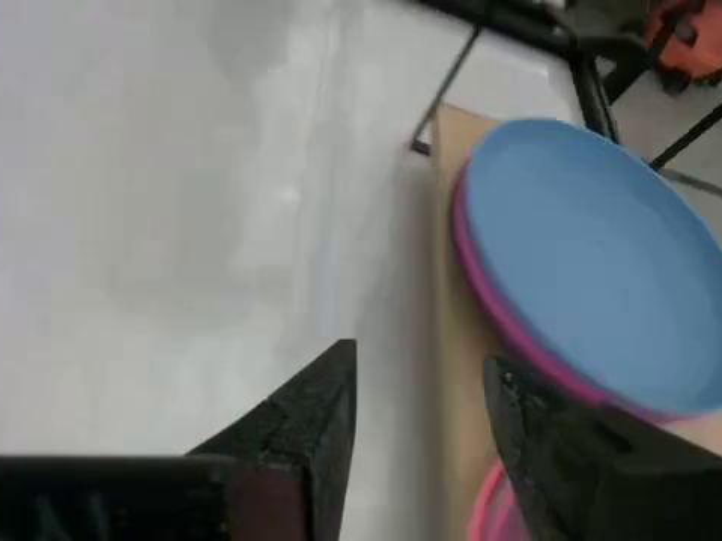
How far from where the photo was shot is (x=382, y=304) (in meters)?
0.306

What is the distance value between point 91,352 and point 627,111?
2.424m

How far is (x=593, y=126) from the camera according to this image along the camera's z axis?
0.474 metres

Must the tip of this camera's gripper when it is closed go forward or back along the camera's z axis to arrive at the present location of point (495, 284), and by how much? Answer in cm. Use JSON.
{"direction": "forward", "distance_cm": 13.3}

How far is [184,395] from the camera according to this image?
0.242m

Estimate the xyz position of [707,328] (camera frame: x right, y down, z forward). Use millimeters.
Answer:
(202, 34, 278)

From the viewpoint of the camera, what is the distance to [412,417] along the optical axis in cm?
27.6

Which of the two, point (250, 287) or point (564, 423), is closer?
point (564, 423)

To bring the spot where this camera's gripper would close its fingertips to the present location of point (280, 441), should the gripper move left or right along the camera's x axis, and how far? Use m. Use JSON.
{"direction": "left", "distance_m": 0.022}

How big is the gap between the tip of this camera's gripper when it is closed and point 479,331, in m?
0.163

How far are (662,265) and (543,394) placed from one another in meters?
0.278

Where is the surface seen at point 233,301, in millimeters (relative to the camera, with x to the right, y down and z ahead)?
(-71, 17, 275)

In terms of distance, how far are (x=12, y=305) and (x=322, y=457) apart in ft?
0.761

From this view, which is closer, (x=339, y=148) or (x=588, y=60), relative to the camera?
(x=339, y=148)

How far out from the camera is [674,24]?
7.304 feet

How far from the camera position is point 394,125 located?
390 mm

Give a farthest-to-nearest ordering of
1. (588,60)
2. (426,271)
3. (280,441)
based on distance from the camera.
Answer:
1. (588,60)
2. (426,271)
3. (280,441)

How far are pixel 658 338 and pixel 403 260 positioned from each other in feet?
0.512

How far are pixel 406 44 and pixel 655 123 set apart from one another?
218.5 centimetres

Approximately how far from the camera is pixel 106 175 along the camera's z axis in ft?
0.933

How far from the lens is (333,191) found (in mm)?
336

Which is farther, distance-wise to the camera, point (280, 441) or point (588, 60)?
point (588, 60)

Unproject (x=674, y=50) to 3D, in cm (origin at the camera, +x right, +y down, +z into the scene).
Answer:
(149.2, -104.8, 228.0)

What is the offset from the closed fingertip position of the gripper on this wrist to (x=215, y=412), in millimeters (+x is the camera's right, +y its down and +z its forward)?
(-84, 52, 134)

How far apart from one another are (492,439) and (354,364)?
0.168 m

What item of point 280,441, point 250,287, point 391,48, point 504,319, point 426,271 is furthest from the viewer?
point 391,48

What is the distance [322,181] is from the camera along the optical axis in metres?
0.337
